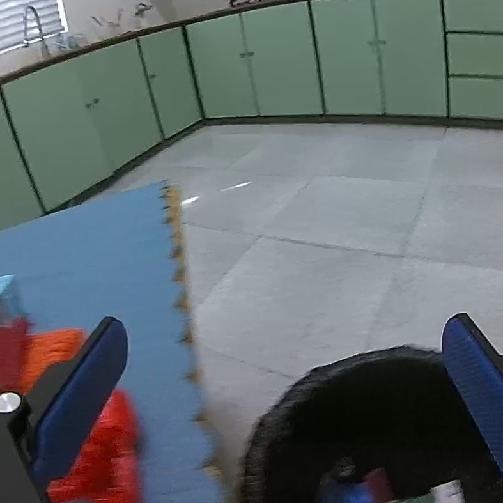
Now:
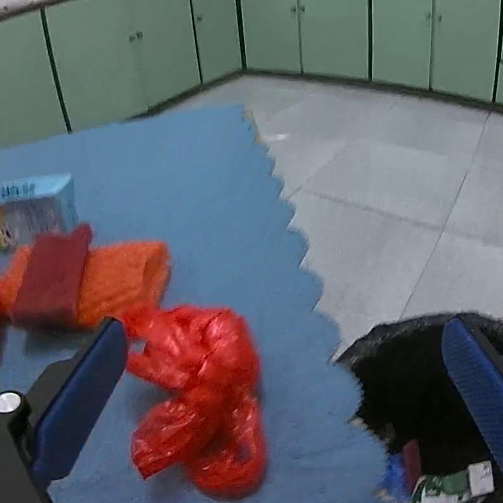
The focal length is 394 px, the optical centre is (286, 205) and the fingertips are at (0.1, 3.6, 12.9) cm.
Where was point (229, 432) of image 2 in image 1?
[109, 473]
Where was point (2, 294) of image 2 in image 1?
out of view
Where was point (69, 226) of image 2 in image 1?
[14, 318]
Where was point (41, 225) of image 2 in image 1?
out of view
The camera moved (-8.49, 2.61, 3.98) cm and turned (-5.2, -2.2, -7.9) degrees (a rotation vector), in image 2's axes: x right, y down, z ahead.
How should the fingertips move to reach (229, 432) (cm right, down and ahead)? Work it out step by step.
Same point in image 1: (109, 473)
Lens distortion: too large to triangulate
Estimated depth ≈ 13.9 cm
Right of the camera ≈ -2.3 cm
Down from the camera ≈ 9.2 cm
Offset = (right, down, depth) - fingertips = (-2.3, 9.2, 13.9) - (0.1, 3.6, 12.9) = (-2.4, 5.6, 1.0) cm
Between the fingers? no
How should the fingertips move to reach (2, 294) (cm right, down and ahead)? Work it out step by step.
Same point in image 1: out of view, so can't triangulate
Estimated depth ≈ 19.8 cm
Right of the camera ≈ -18.1 cm
Down from the camera ≈ 5.7 cm
Offset = (right, down, depth) - fingertips = (-18.1, 5.7, 19.8) - (0.1, 3.6, 12.9) = (-18.2, 2.1, 6.9) cm
Between the fingers? no
